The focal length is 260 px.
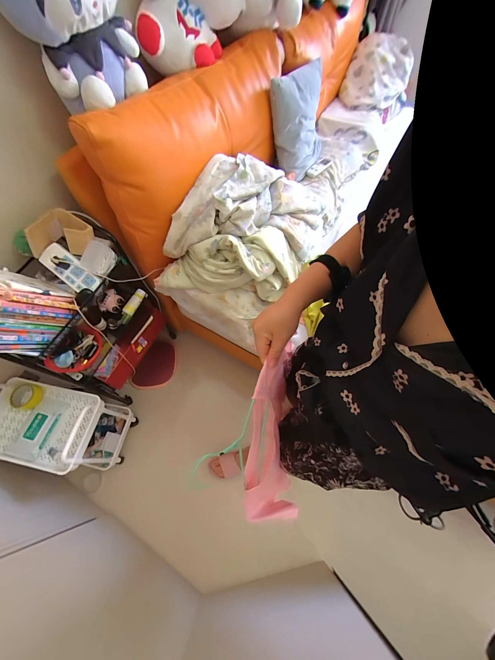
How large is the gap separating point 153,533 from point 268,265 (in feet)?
4.225

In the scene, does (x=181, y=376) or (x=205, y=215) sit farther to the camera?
(x=181, y=376)

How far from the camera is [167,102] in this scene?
0.751 m

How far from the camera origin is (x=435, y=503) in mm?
363

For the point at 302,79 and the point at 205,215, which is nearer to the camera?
the point at 205,215

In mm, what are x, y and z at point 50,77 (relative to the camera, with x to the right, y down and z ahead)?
(-520, -666, 685)

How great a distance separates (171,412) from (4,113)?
1.429 meters

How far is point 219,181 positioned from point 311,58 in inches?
25.13

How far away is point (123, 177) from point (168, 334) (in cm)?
92.2

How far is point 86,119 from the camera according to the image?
612 mm

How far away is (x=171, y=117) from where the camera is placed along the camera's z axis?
780mm

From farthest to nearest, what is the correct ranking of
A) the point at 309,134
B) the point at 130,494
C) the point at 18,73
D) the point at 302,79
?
the point at 130,494
the point at 309,134
the point at 302,79
the point at 18,73

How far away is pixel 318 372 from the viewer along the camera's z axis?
44.8 centimetres

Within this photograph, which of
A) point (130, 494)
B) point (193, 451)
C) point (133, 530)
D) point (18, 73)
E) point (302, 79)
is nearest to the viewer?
point (18, 73)

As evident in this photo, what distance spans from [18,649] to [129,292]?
95.4cm

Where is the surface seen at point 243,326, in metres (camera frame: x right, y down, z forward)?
(-0.014, -0.011, 0.903)

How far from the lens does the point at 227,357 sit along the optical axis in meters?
1.735

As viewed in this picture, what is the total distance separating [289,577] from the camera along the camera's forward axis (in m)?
0.958

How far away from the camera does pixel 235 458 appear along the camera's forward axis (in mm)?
1195

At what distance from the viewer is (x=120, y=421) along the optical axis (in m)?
1.258

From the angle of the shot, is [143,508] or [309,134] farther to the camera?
[143,508]

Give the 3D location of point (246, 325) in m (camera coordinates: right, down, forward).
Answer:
(-0.005, -0.015, 0.904)

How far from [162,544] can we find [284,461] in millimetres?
944
